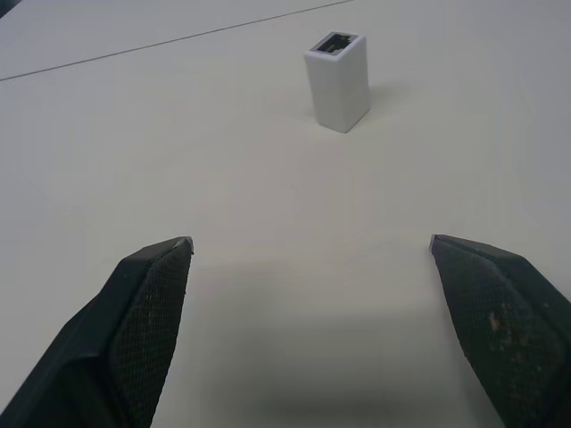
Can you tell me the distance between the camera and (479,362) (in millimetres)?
75

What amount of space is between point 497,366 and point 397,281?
40mm

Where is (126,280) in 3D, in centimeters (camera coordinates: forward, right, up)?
(6.8, -3.1, -1.3)

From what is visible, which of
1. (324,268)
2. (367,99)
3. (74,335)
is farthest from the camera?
(367,99)

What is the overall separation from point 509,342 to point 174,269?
73 mm

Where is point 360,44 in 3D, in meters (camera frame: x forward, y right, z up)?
(0.137, 0.029, 0.067)

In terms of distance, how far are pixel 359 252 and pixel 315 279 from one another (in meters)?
0.02

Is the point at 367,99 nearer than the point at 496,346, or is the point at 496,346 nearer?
the point at 496,346

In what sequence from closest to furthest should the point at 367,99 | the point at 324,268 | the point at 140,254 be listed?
the point at 140,254 < the point at 324,268 < the point at 367,99

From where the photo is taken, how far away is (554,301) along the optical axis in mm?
62

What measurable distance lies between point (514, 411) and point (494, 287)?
23 mm

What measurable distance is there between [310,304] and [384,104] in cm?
10.7

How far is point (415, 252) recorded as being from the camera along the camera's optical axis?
0.11 metres

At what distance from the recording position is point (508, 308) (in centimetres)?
6.5

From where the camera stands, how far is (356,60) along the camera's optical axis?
13.9 centimetres

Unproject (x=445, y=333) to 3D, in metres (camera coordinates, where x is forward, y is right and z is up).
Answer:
(0.095, 0.043, -0.032)

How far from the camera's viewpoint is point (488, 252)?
0.251 feet

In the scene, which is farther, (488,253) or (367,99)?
(367,99)

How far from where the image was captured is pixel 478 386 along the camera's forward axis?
85 mm

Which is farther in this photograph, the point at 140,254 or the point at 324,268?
the point at 324,268

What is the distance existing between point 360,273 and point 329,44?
0.301 ft

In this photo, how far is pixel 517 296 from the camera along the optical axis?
0.207 feet

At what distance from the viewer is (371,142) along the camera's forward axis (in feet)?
0.49
